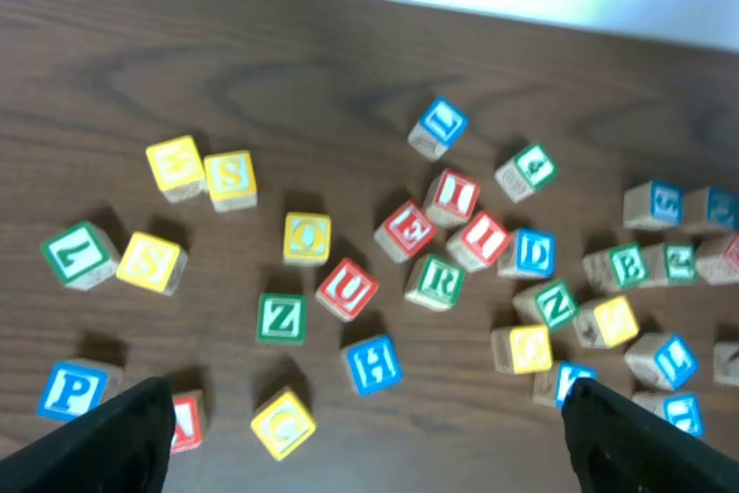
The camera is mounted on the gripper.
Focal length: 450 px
Cropping slivers off the image's upper edge, which object is lost sooner, the yellow block at (151, 255) or the blue block at (372, 362)?
A. the blue block
B. the yellow block

B

Hit the yellow block at (151, 255) sideways toward the nearest side edge of the frame. Which way is that, left or right?
A. left
B. right

A

Suppose the camera were aimed squarely at the blue block at (372, 362). Which way, right or left, should it pan to center the yellow block at (151, 255)?
A. left
B. right

A

